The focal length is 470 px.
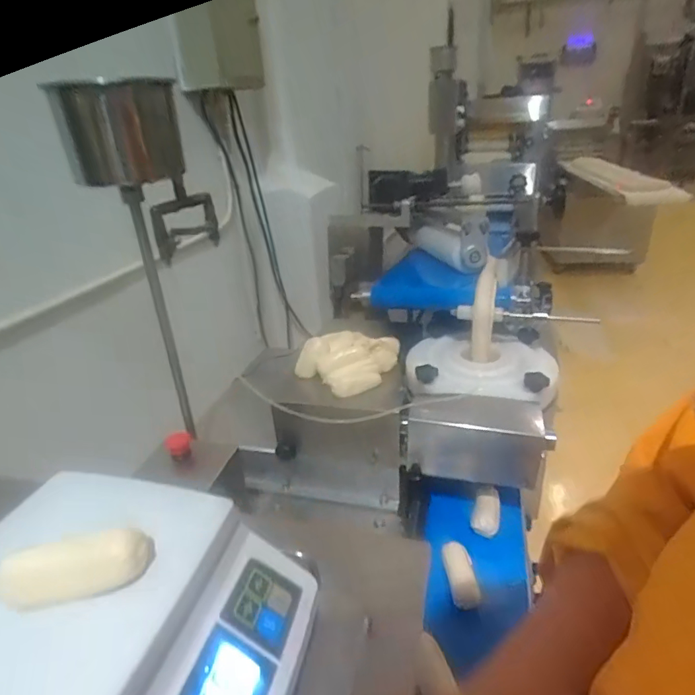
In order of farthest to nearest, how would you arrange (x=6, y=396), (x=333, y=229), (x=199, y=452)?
(x=333, y=229)
(x=6, y=396)
(x=199, y=452)

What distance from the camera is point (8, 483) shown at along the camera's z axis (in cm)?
62.9

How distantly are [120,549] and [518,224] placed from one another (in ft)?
6.902

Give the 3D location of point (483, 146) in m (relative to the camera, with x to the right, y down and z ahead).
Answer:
(0.746, -1.100, 2.584)

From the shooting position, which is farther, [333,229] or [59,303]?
[333,229]

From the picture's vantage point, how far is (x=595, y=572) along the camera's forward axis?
33.0 cm

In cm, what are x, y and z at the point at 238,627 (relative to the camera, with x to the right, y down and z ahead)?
(-8.4, 21.6, 36.5)

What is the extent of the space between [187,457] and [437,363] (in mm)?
459

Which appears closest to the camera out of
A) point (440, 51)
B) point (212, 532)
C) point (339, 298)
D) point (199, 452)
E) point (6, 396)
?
point (212, 532)

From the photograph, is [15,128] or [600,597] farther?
[15,128]

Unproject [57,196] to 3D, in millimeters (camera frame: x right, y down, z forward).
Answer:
(-371, -193, 604)

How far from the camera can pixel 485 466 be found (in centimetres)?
73.3

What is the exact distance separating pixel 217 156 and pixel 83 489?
1.461 meters

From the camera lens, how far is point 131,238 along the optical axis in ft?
2.272

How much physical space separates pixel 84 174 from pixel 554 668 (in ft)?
2.155

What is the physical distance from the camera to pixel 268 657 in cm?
36.6

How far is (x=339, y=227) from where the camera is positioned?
1.202 metres

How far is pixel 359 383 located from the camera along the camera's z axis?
831 mm

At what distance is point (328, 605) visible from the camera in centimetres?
64.6

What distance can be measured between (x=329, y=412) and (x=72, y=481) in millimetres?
422

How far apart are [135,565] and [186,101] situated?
53.73 inches

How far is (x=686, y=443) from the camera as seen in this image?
32.6cm

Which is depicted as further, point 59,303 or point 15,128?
point 59,303
